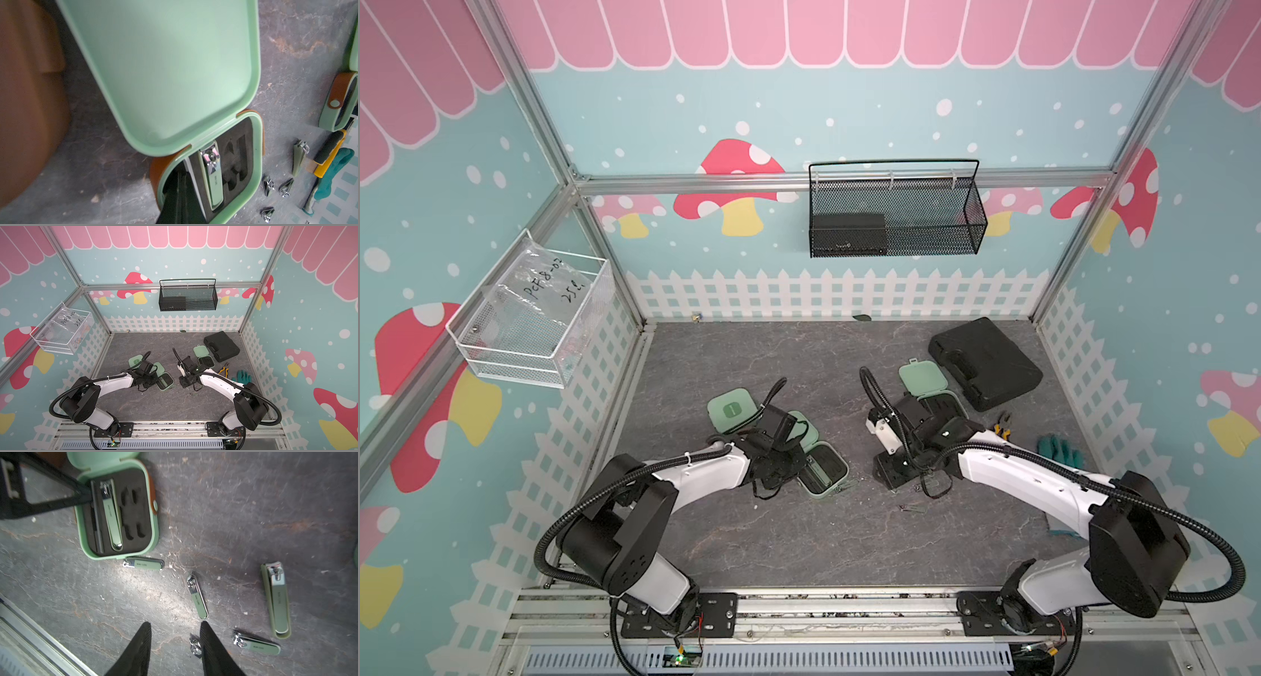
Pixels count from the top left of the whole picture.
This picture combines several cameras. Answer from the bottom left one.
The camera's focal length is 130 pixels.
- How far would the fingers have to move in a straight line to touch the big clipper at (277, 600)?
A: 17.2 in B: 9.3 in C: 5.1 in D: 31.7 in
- C
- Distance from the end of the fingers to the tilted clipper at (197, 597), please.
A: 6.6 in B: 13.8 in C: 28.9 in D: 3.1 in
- D
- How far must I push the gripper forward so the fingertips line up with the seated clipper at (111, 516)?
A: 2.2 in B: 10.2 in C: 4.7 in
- C
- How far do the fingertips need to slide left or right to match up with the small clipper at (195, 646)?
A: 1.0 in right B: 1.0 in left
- A
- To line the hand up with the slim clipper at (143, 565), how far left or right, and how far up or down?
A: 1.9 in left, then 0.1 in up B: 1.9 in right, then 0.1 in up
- A
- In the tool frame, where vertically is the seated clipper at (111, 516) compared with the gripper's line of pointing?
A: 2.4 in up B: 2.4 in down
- A
